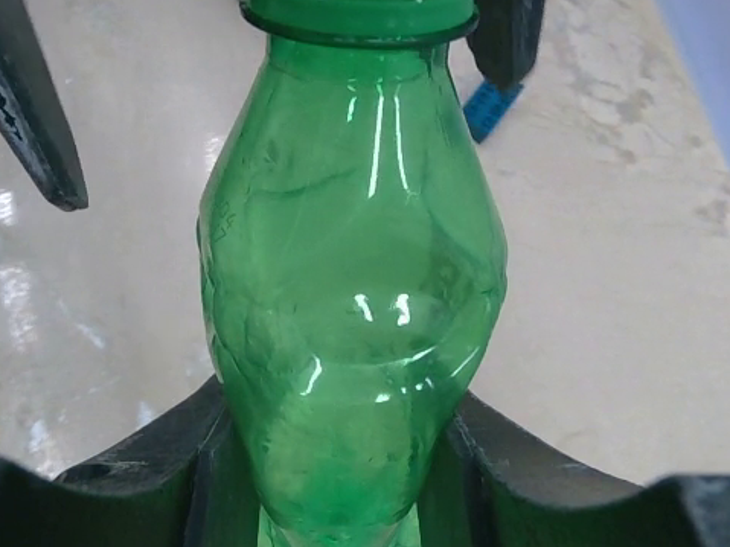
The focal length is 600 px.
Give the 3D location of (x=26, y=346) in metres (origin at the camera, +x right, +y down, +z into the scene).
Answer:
(-0.225, 0.048, 0.387)

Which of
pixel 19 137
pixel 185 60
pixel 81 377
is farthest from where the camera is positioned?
pixel 185 60

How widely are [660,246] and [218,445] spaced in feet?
1.752

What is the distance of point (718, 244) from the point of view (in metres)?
0.554

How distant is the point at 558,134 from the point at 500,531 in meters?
0.520

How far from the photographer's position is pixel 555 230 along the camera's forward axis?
513 millimetres

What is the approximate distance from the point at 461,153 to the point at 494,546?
5.4cm

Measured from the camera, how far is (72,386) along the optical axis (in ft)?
1.272

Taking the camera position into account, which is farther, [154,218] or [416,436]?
[154,218]

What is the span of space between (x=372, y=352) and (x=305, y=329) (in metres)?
0.011

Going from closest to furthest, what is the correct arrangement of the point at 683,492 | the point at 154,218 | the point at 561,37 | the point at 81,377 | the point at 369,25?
the point at 683,492, the point at 369,25, the point at 81,377, the point at 154,218, the point at 561,37

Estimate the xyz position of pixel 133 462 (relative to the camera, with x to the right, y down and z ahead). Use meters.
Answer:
(-0.031, 0.025, 0.078)

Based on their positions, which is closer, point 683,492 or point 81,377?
point 683,492

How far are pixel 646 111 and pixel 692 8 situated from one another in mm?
133

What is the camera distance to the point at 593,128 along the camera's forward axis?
0.551 m

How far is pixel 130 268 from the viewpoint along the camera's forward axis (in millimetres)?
416

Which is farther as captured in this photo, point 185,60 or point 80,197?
point 185,60

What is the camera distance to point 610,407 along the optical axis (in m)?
0.483

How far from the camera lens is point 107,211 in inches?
16.65

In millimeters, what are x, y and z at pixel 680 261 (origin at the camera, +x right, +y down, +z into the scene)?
(279, -11, 537)

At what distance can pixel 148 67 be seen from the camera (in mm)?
459

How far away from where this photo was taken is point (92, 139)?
0.434 m

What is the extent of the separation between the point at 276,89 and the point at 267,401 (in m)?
0.047
